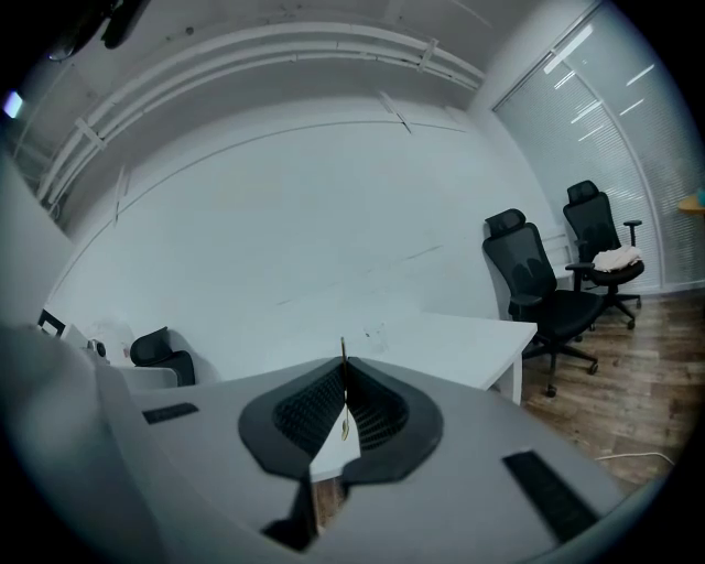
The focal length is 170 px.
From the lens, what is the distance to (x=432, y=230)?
98.6 cm

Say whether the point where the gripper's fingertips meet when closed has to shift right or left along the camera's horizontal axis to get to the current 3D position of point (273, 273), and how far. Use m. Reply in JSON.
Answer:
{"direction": "left", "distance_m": 0.384}

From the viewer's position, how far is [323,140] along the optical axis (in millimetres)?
929

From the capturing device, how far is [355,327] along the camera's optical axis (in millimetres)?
828

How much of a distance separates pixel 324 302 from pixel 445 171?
134.4 cm

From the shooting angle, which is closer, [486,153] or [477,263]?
[477,263]

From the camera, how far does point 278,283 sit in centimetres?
78.5

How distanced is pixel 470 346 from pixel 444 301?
0.595 meters

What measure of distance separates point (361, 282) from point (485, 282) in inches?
37.13

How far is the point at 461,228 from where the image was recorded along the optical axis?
1039 mm

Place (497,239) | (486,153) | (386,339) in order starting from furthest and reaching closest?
(486,153)
(497,239)
(386,339)

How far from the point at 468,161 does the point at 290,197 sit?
5.314 ft

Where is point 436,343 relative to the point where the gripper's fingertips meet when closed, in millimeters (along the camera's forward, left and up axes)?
(395, -291, -165)

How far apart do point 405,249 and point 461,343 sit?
2.022ft

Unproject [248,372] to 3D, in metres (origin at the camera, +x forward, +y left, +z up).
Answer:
(0.704, 0.530, -0.486)

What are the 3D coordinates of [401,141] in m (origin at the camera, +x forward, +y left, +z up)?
(1.051, -0.385, 1.062)

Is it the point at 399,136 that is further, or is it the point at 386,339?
the point at 399,136

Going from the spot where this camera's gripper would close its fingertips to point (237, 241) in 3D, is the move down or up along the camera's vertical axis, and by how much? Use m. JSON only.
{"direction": "up", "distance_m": 0.244}

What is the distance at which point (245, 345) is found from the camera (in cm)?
71.9

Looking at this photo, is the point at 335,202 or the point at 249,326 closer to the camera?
the point at 249,326

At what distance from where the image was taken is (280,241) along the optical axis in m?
0.809

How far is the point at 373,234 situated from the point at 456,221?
65.4 centimetres

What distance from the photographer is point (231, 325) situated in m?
0.718

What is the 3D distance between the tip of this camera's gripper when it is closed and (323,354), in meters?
0.763

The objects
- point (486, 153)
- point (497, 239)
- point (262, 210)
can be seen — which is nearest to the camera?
point (262, 210)

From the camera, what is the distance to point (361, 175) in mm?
942

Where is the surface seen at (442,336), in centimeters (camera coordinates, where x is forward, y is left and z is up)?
(53.1, -32.1, -20.8)
